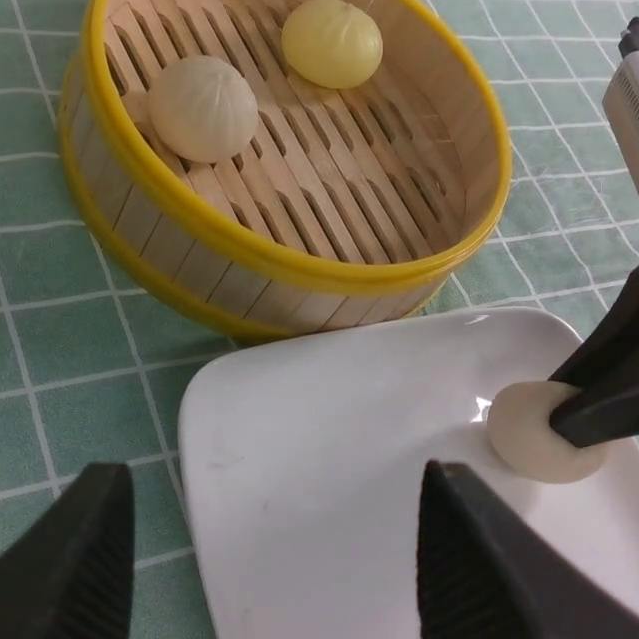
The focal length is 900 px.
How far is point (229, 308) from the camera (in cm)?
40.7
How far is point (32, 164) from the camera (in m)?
0.434
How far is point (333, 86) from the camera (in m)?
0.492
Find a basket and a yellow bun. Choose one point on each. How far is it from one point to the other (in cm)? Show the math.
Basket: at (236, 247), depth ≈ 37.2 cm
Yellow bun: at (330, 40), depth ≈ 47.2 cm
Difference in the image plane ≈ 12.3 cm
Depth difference = 47.2 − 37.2 = 10.0 cm
Straight-line distance = √(difference in the image plane² + depth difference²) = √(12.3² + 10.0²) = 15.9 cm
